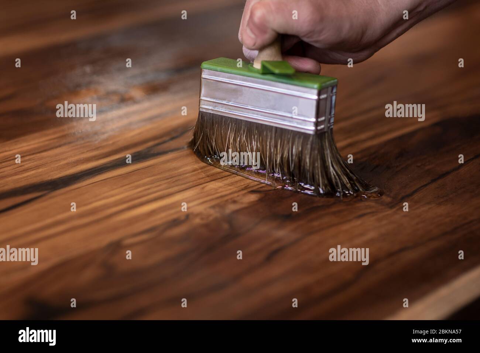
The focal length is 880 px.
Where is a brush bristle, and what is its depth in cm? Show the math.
Location: (281, 154)
Edge pixels: (195, 126), (377, 189)
Apparent size = √((377 - 195)² + (189 - 126)²) = 193 px
Physical size ≈ 13.2 cm
Depth = focal length · physical size / apparent size = 880 · 13.2 / 193 = 60.2 cm
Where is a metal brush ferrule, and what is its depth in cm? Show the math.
Location: (268, 101)
Edge pixels: (201, 89), (334, 113)
Apparent size = √((334 - 201)² + (113 - 89)²) = 135 px
Physical size ≈ 9.2 cm
Depth = focal length · physical size / apparent size = 880 · 9.2 / 135 = 60.0 cm
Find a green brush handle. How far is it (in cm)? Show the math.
Location: (268, 74)
Edge pixels: (203, 62), (336, 83)
Apparent size = √((336 - 203)² + (83 - 62)²) = 135 px
Physical size ≈ 9.0 cm
Depth = focal length · physical size / apparent size = 880 · 9.0 / 135 = 58.7 cm
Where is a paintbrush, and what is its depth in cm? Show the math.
Location: (273, 125)
Edge pixels: (202, 75), (376, 196)
Apparent size = √((376 - 202)² + (196 - 75)²) = 212 px
Physical size ≈ 14.4 cm
Depth = focal length · physical size / apparent size = 880 · 14.4 / 212 = 59.8 cm
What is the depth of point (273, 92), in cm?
58.7
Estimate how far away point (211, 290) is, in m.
0.486
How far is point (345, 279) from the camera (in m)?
0.495
